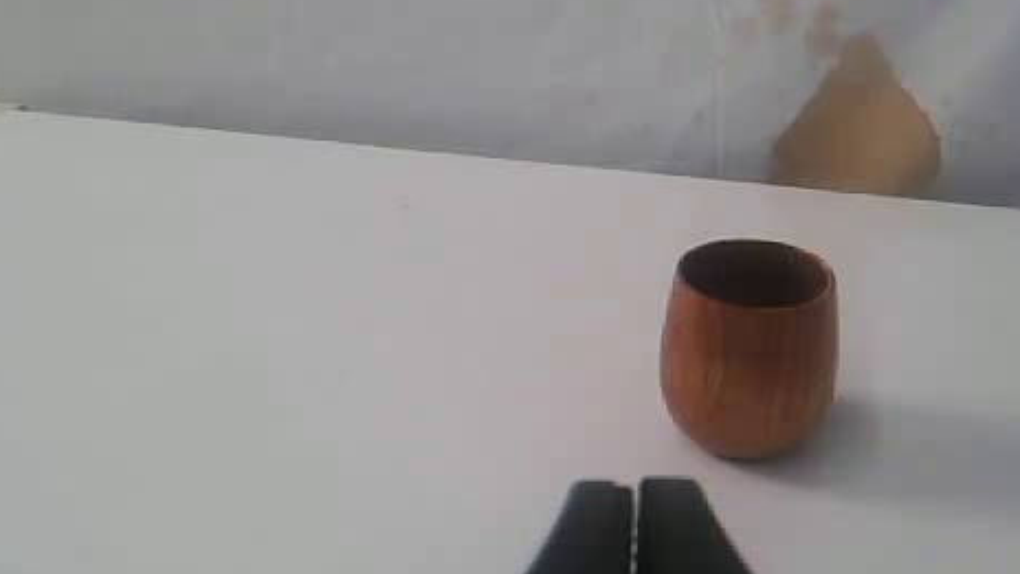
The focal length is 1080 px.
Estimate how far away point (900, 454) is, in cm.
47.2
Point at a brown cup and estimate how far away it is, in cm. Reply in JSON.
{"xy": [748, 355], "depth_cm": 42.5}
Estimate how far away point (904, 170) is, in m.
0.757
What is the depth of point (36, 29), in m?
0.820
